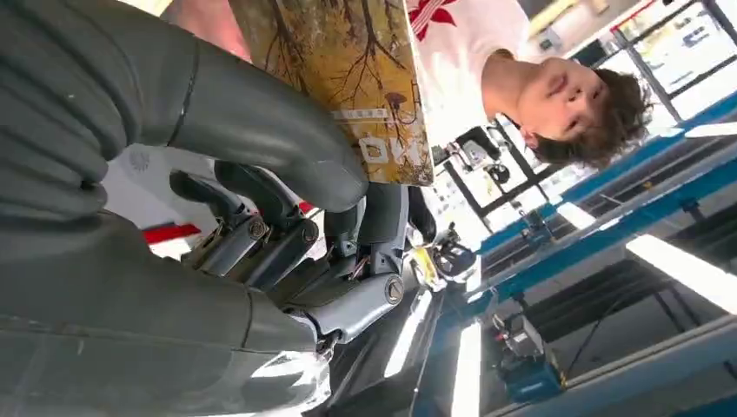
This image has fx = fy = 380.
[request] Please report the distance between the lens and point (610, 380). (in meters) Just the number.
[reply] 2.018
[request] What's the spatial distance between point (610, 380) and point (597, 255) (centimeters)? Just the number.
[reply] 250.1
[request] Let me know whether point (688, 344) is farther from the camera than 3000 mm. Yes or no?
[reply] no
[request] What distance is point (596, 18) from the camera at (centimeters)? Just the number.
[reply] 252.4
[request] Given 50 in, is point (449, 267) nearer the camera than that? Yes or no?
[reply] no
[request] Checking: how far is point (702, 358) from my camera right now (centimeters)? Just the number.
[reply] 187.5
